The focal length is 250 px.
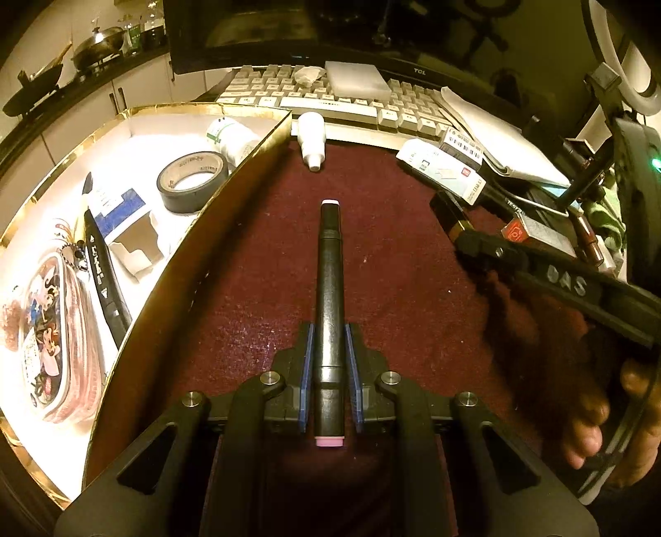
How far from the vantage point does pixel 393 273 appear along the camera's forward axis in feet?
0.52

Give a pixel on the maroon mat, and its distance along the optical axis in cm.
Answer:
(413, 264), 16.4 cm

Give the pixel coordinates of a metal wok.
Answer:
(98, 43)

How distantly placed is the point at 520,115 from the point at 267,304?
478 mm

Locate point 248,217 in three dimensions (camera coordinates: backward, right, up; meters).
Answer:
(-0.169, -0.055, 0.038)

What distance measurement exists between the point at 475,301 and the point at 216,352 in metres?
0.16

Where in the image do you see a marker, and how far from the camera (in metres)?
[329,281], 0.133 metres

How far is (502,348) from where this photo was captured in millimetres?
136

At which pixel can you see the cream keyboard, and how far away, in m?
(330,98), 0.235 m

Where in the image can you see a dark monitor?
[288, 32]

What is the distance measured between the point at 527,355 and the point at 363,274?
135 millimetres

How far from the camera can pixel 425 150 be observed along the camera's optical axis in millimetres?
206

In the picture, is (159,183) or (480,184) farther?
(480,184)

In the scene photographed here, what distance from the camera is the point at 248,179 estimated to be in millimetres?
157

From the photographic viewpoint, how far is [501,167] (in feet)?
0.66

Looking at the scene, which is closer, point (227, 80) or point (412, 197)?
point (412, 197)

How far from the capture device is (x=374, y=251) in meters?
0.17

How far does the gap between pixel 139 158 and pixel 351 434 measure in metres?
0.30

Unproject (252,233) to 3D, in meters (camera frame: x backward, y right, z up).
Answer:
(-0.162, -0.050, 0.025)

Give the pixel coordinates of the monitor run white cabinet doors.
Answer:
[83,111]

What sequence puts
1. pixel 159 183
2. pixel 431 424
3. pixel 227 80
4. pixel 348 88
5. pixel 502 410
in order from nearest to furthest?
pixel 431 424
pixel 502 410
pixel 159 183
pixel 348 88
pixel 227 80

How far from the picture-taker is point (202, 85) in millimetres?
1122

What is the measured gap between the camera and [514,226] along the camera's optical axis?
0.17m
